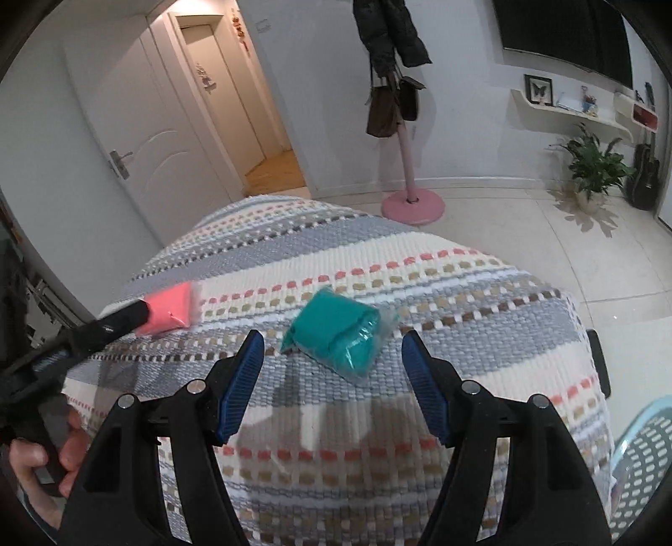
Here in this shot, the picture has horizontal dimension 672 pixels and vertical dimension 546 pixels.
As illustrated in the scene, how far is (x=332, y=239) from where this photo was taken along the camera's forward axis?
224mm

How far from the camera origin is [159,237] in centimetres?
132.6

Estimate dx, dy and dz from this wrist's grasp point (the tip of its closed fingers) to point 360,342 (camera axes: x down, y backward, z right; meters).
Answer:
(-0.001, -0.001, 0.012)

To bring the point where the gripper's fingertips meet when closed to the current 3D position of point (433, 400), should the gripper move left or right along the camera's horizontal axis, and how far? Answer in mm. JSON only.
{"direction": "right", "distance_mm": 32}

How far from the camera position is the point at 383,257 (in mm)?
194

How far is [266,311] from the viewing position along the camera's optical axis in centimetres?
18.9

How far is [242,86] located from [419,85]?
229.6 cm

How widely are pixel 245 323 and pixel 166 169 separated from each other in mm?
1696

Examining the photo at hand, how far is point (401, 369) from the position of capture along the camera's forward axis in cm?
13.6

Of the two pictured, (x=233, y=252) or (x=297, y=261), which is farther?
(x=233, y=252)

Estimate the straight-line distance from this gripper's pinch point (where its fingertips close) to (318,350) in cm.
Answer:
1.1

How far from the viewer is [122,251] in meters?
1.11

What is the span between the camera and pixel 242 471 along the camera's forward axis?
0.11 meters

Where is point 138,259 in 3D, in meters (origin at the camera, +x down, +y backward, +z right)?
(-0.081, -1.219, -1.175)

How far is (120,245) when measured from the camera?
3.562 feet

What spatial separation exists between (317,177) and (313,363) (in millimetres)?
1681

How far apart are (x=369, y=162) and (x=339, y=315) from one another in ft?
5.09

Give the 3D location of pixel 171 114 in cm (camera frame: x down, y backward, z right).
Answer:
(-111.1, -128.7, -114.1)

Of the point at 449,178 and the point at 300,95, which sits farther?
the point at 449,178

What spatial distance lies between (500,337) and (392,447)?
0.09 meters

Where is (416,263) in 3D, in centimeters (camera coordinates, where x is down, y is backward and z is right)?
(-0.7, -18.2, 5.9)

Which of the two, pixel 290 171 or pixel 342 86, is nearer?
pixel 342 86

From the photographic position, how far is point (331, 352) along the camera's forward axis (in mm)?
129

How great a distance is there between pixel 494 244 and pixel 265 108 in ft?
8.94

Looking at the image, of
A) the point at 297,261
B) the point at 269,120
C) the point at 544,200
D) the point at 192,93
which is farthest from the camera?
the point at 269,120

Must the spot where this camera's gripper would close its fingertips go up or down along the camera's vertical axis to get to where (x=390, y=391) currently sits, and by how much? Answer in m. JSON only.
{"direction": "down", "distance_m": 0.028}

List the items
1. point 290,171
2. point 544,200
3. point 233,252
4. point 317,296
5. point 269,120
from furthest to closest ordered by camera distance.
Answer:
1. point 269,120
2. point 290,171
3. point 544,200
4. point 233,252
5. point 317,296
